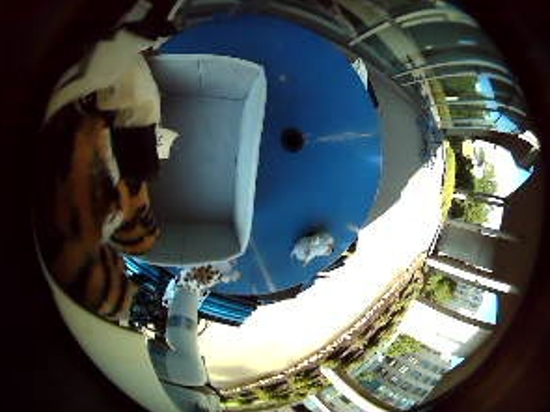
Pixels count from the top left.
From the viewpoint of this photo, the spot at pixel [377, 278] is 286 cm away.
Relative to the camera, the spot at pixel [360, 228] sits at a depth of 61 cm.
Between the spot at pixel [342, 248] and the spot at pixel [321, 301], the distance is 205 cm.
